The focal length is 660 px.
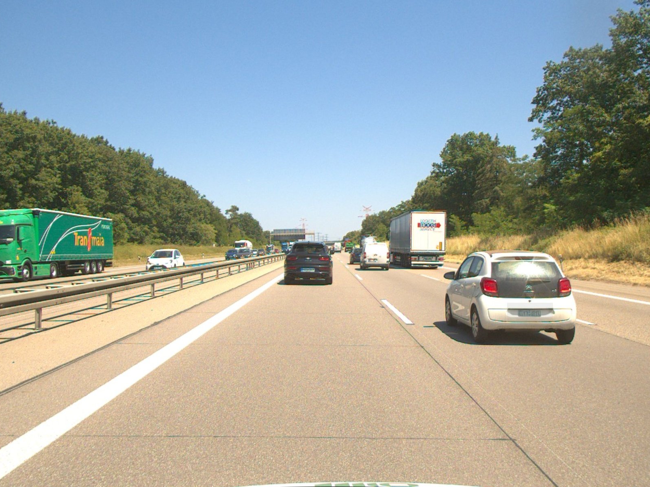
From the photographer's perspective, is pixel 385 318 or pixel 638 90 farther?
pixel 638 90

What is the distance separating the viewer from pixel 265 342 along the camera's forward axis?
34.7 feet

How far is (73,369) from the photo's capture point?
817cm

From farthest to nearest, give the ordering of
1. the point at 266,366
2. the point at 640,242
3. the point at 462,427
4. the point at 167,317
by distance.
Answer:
the point at 640,242
the point at 167,317
the point at 266,366
the point at 462,427

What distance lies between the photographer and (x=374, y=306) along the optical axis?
55.7ft

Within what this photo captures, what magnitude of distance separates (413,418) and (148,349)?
533cm

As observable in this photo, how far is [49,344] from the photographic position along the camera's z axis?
33.5 ft

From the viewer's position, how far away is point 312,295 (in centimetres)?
2081

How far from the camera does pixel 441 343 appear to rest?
10552 millimetres

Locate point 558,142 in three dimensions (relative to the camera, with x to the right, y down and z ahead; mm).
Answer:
(21216, -8719, 59275)

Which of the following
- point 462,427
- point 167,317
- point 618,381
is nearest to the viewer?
point 462,427

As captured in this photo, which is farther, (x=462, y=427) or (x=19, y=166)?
(x=19, y=166)

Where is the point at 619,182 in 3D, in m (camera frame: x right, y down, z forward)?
(21.94, -4.37, 48.54)

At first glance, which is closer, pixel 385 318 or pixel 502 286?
pixel 502 286

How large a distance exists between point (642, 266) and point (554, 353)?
940 inches

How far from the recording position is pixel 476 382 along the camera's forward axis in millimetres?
7515

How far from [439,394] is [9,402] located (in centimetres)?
431

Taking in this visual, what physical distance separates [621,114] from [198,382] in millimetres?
44941

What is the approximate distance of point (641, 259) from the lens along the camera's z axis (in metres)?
31.4

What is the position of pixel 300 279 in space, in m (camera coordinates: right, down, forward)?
(-0.94, 1.30, 24.98)

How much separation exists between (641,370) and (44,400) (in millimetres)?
7003

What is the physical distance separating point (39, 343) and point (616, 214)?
42079 millimetres

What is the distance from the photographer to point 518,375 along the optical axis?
794 cm
